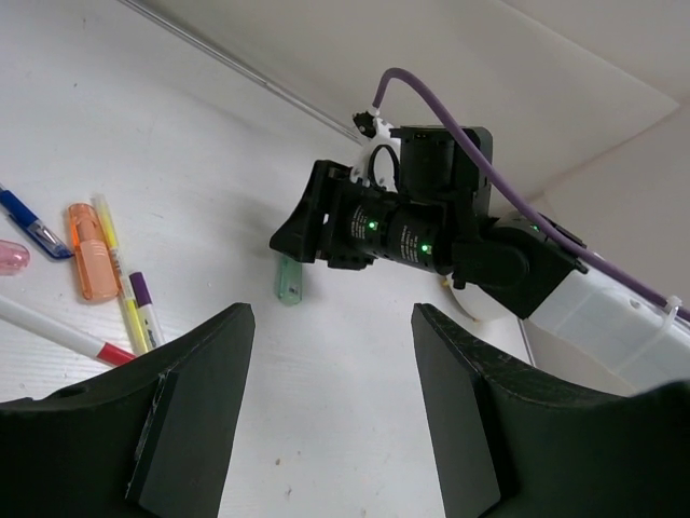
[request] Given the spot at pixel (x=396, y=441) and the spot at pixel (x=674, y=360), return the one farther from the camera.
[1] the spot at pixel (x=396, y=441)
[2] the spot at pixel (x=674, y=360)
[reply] 1
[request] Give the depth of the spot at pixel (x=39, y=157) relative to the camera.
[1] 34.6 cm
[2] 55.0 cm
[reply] 1
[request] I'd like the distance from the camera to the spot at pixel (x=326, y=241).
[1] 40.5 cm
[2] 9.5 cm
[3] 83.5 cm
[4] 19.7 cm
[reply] 1
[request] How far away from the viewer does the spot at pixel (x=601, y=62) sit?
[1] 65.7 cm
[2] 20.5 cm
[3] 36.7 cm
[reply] 1
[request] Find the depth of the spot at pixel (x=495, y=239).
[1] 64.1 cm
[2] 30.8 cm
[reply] 2
